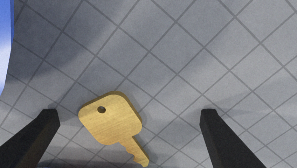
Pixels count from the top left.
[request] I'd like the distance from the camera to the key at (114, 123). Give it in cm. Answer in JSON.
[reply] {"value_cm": 10}
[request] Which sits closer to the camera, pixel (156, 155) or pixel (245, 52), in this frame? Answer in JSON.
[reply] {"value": "pixel (245, 52)"}
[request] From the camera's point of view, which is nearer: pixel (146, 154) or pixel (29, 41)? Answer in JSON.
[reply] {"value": "pixel (29, 41)"}
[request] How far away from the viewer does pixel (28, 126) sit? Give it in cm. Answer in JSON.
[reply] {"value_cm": 9}
